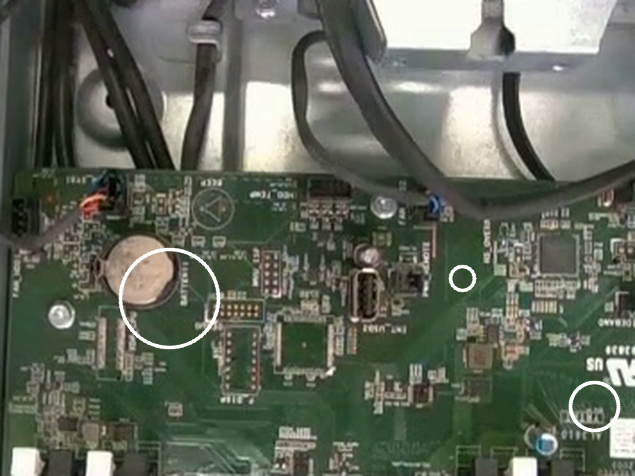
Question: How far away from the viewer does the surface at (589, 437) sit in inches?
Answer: About 8.3 inches from the camera.

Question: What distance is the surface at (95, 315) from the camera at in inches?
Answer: 8.1 inches, roughly.

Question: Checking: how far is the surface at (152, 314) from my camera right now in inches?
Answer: About 8.1 inches.

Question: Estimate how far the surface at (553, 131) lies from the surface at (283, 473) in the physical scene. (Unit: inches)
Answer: Estimated: 5.3 inches.

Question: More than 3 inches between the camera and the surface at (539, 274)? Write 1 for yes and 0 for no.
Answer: 1

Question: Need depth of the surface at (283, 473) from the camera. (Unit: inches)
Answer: The camera is 8.0 inches from the surface at (283, 473).

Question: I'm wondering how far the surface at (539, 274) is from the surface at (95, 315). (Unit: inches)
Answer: About 5.2 inches apart.

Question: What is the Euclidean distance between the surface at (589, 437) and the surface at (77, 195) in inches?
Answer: About 6.5 inches, straight-line.

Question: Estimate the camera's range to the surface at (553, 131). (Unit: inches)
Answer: Roughly 9.1 inches from the viewpoint.

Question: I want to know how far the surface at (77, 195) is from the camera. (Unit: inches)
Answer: Roughly 8.2 inches.

